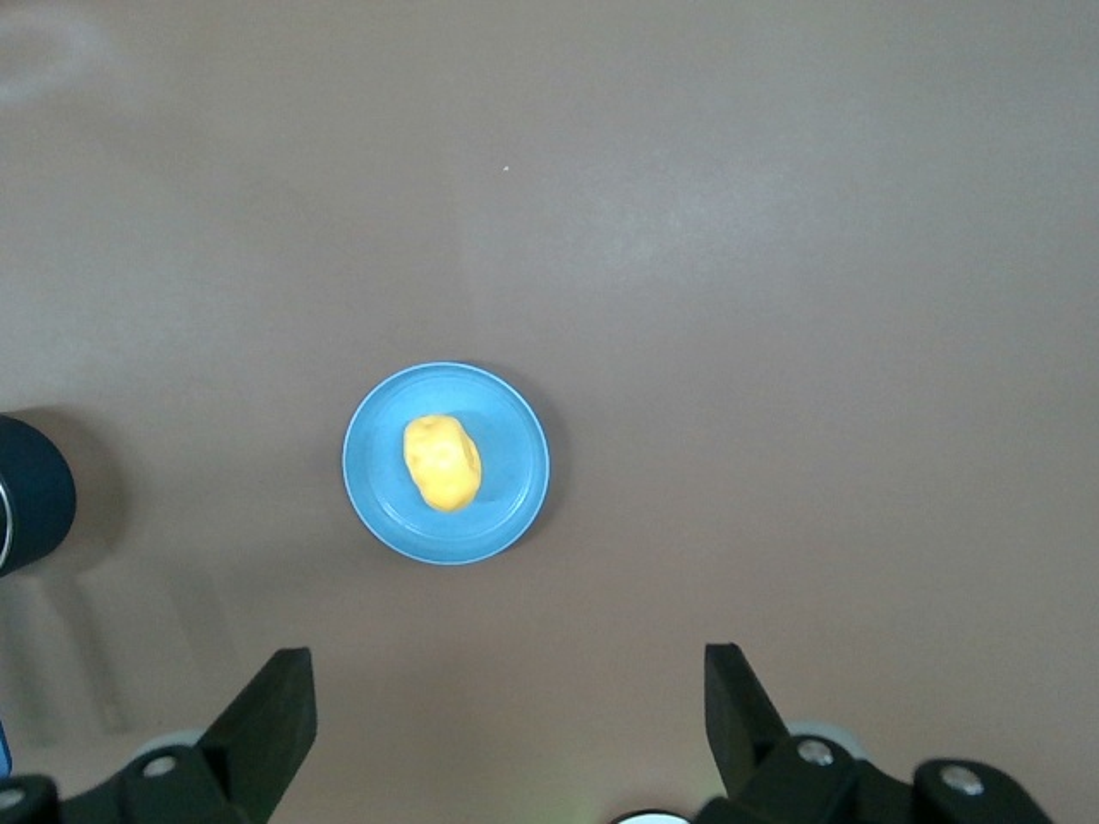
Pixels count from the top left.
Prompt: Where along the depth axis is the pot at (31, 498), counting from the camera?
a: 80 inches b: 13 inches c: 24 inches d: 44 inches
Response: c

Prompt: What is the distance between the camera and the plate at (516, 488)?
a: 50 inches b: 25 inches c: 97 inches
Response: b

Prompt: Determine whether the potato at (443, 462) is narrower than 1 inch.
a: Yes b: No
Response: b

